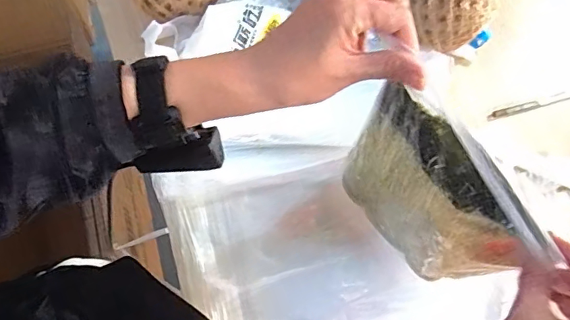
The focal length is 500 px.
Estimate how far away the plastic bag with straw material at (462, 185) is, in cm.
45.6
